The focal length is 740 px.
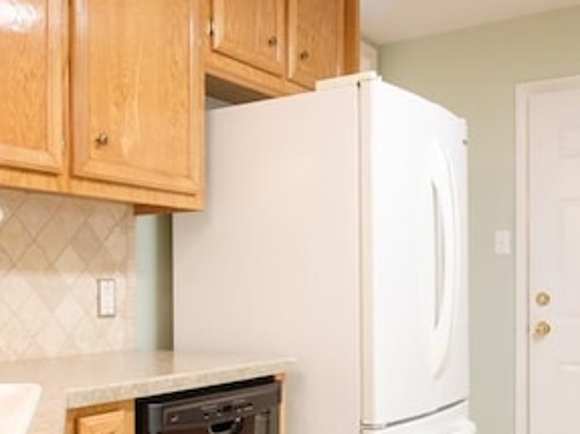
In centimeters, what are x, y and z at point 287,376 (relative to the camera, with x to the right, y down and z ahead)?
(-1, 48, 223)

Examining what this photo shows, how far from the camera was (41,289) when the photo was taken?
7.07 feet

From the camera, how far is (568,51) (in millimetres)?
3824

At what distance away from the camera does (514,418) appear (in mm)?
3727

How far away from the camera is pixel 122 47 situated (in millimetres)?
2047

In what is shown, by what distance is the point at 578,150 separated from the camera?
3749 millimetres

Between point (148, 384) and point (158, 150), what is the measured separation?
772mm

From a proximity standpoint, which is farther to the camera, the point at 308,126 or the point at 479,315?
the point at 479,315

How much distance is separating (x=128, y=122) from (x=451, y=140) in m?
1.15

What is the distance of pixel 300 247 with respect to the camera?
228 cm

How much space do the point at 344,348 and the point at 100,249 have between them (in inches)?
33.9

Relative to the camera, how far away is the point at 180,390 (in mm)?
1764

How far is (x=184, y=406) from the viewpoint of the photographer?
1756mm

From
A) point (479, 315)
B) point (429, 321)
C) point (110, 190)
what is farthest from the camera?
point (479, 315)

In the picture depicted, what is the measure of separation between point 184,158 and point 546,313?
221 cm

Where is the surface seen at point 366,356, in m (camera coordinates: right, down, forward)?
(0.21, 0.40, 2.12)

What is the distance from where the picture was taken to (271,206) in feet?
7.71

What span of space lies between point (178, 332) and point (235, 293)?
0.27m

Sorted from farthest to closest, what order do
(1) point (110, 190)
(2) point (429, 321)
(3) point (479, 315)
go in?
(3) point (479, 315), (2) point (429, 321), (1) point (110, 190)

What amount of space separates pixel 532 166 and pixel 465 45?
721 mm

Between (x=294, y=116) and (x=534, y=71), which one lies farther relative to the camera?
(x=534, y=71)

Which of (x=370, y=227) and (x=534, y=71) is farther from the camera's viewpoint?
(x=534, y=71)

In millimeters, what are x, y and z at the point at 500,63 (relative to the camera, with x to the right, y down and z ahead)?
(1018, -743, 3956)
